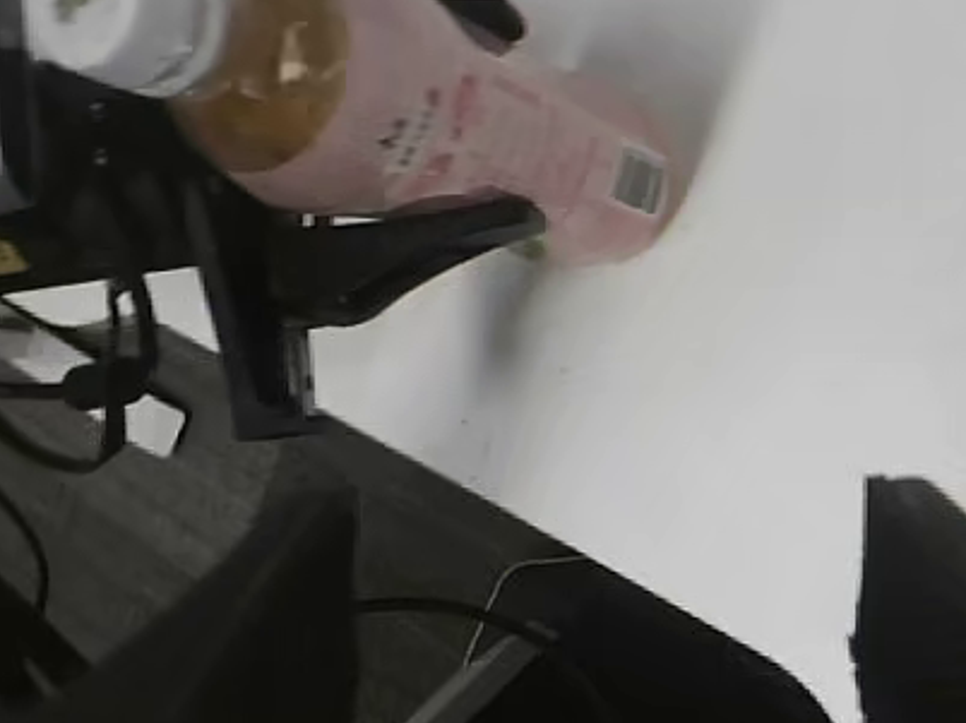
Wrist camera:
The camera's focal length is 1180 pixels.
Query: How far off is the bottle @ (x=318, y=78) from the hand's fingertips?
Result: 0.137 m
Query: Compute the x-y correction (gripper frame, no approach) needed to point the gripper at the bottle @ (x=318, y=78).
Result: 0.053 m to the left, then 0.023 m up
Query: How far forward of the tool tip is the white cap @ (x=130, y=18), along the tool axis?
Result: 0.099 m
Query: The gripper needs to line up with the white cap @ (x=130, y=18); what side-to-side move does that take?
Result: 0.076 m to the left
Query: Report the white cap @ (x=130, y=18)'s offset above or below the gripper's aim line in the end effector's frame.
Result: 0.039 m up
